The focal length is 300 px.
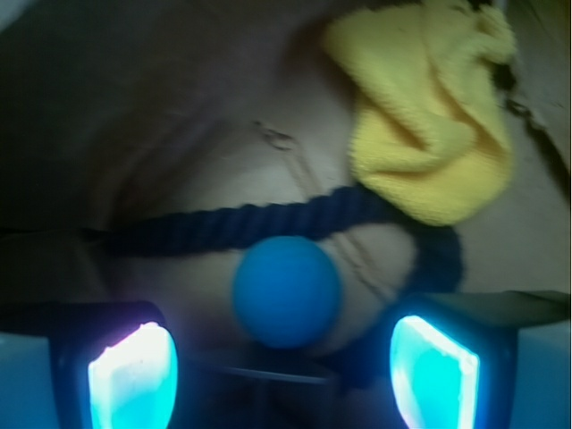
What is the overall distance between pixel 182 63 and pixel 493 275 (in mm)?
185

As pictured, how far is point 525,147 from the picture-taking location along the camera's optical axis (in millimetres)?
151

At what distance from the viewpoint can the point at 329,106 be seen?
0.514ft

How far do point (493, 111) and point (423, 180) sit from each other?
0.047 metres

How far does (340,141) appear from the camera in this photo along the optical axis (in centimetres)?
15.6

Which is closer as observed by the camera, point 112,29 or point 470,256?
point 112,29

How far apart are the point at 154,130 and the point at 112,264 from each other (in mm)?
73

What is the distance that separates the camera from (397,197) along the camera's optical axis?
0.123 metres

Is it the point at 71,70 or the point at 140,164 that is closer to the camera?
the point at 71,70

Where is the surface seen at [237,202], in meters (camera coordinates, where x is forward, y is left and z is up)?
(0.154, 0.018, 0.008)

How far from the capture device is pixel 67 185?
0.121 meters

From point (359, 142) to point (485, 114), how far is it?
0.187 ft

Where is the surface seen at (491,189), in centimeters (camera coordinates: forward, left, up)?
(12.0, -9.3, 1.2)

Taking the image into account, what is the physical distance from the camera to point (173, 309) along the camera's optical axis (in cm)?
14.9

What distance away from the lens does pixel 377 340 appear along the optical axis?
131 millimetres

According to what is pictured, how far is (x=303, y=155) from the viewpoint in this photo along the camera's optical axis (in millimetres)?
155

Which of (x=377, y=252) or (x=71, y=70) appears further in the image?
(x=377, y=252)

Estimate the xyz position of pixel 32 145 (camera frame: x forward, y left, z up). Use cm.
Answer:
(10.2, 8.8, 2.7)

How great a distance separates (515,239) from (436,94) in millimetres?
88

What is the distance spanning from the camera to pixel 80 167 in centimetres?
12.0

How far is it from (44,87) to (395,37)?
0.483 feet
